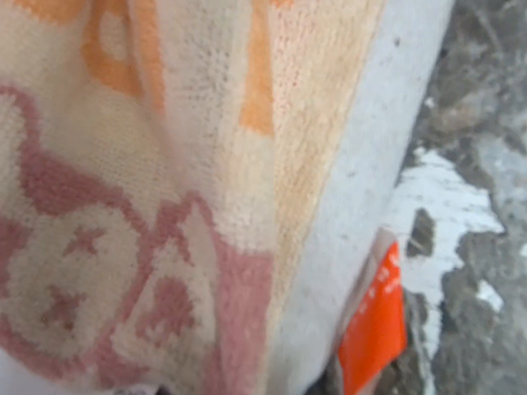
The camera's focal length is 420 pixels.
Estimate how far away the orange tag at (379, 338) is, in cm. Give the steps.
Actual size: about 1.3 cm
Edge pixels: (349, 323), (403, 350)
Apparent size = sqrt((403 - 349)^2 + (350 - 323)^2) = 60 px
Depth = focal length * actual size / apparent size = 420 * 1.3 / 60 = 9.1 cm
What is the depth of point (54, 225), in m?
0.098
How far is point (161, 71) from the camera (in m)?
0.085
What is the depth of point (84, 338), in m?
0.099
